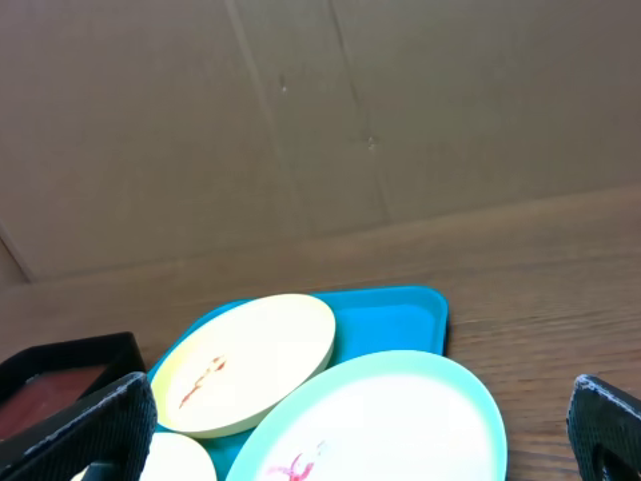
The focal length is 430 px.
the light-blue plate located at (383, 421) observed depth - 30.5 cm
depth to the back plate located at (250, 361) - 43.3 cm
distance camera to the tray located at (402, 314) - 42.0 cm
